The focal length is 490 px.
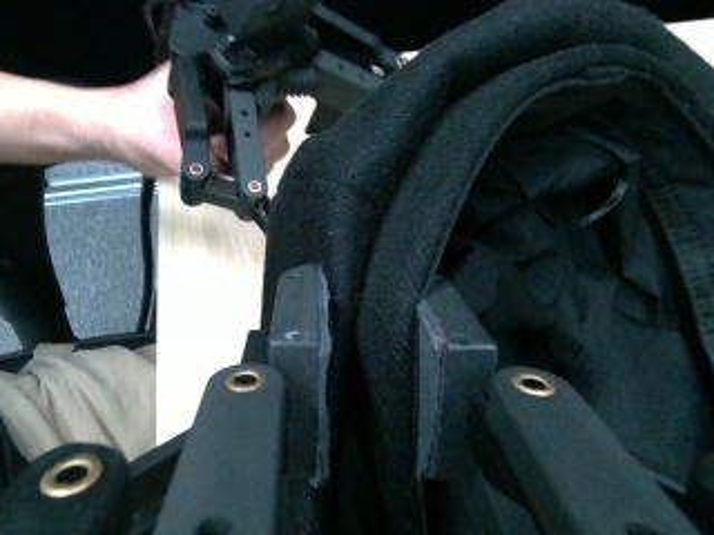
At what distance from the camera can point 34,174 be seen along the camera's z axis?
0.379 meters

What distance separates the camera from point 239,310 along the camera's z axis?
1.028 ft

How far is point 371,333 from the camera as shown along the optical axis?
0.294 feet

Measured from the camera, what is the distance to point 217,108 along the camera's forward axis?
21.1cm

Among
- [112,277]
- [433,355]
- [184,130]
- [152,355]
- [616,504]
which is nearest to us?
[616,504]

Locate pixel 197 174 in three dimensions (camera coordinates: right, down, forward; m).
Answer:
(-0.062, -0.036, 0.183)

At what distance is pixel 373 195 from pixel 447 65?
1.19 inches

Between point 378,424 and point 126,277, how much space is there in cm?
115.0

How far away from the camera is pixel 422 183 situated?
9.2 centimetres

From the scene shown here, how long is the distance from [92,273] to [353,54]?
3.516ft

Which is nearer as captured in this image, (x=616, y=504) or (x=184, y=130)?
(x=616, y=504)

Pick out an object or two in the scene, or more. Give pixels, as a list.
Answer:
- black hat [532, 224]

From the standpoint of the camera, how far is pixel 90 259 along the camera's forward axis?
111.8cm

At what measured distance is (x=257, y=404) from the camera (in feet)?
0.203

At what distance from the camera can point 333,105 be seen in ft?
0.764

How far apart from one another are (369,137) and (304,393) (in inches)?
1.98

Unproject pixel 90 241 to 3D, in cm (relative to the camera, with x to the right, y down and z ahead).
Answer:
(-66.1, -6.4, 114.3)

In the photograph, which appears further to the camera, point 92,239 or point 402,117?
point 92,239
